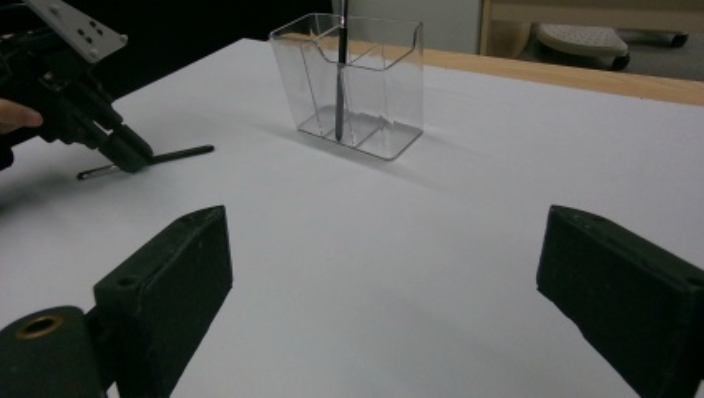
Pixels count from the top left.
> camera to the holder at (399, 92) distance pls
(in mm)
292 millimeters.
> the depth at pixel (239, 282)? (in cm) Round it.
25 centimeters.
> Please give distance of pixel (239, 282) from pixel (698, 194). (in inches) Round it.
13 inches.
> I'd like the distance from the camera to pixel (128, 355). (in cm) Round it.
6 centimeters.
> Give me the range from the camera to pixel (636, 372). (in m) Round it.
0.07 meters.
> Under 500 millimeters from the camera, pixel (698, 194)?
Yep.
